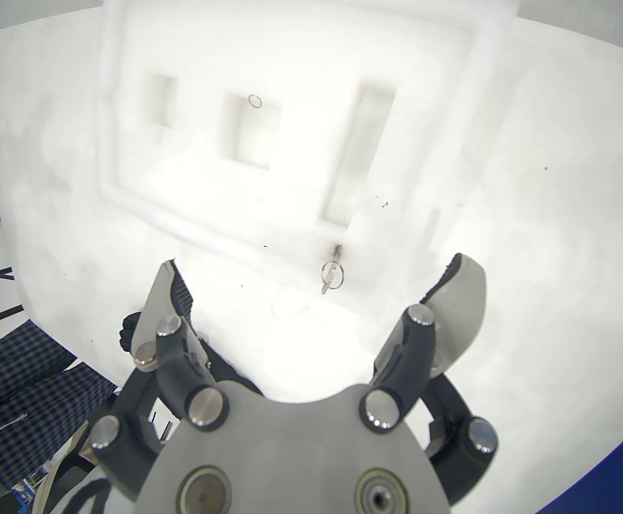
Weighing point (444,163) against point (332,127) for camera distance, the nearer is point (444,163).
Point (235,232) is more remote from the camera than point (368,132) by 5.6 centimeters.
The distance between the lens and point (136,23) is 17.5 centimeters.
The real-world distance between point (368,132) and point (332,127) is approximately 2.5 centimeters.
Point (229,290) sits 27.2 centimeters from the camera.
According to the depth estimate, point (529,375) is 18.3 centimeters from the camera.
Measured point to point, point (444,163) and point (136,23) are 26.4 centimeters apart.
